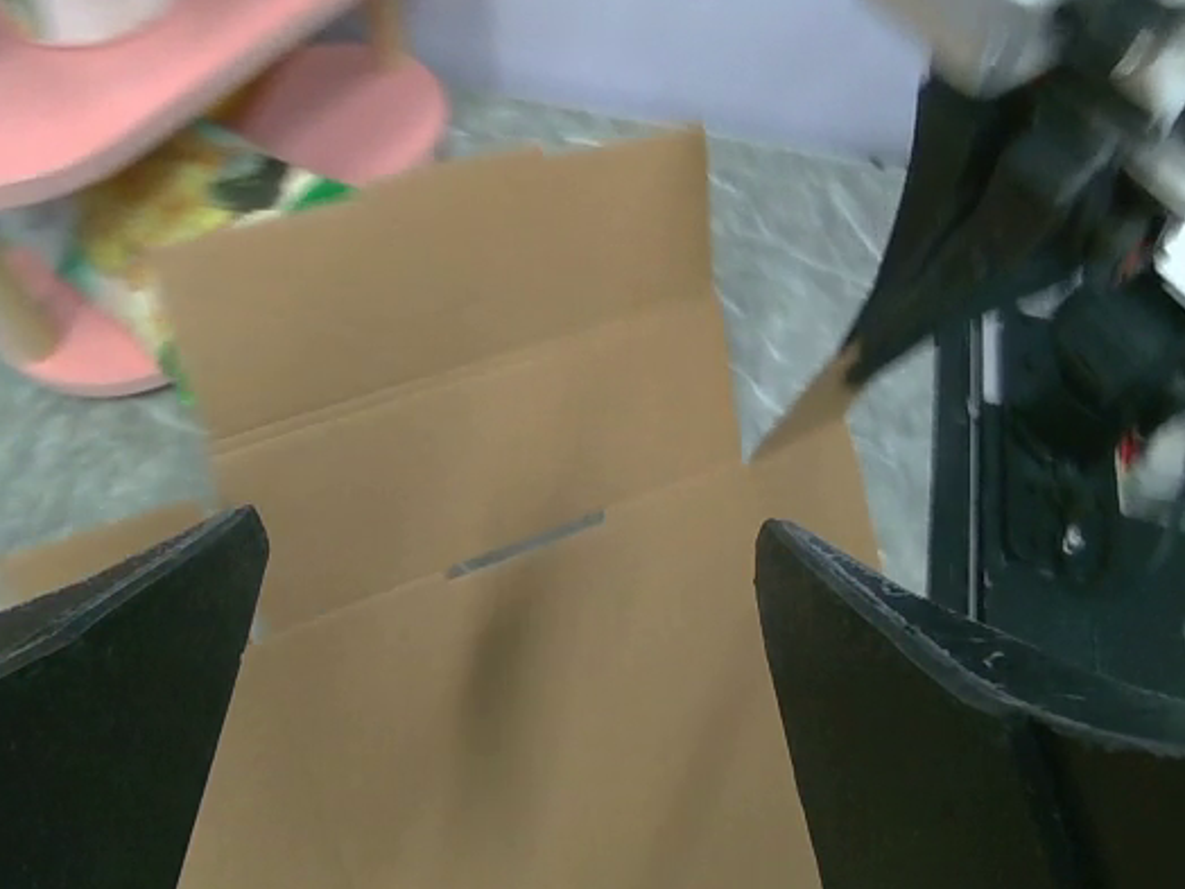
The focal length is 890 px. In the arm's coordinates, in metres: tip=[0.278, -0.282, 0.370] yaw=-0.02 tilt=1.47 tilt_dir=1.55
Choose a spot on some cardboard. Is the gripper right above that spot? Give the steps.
Cardboard: pixel (514, 761)
Going straight down, the gripper lands at: (532, 803)
Error right in the image ≈ -0.007 m
Error up in the image ≈ 0.013 m
Image right, in the arm's axes = (cos(yaw), sin(yaw)) = (cos(-0.02), sin(-0.02)) = (1.000, -0.020)
Image up, in the arm's axes = (-sin(yaw), cos(yaw)) = (0.020, 1.000)
Move = error right × image right + error up × image up = -0.007 × (1.000, -0.020) + 0.013 × (0.020, 1.000) = (-0.007, 0.013) m
Target = tip + move = (0.278, -0.282) + (-0.007, 0.013) = (0.271, -0.269) m
Distance to move = √((-0.007)² + 0.013²) = 0.015 m
Lined up (within 0.02 m)? 0.015 < 0.02, so yes
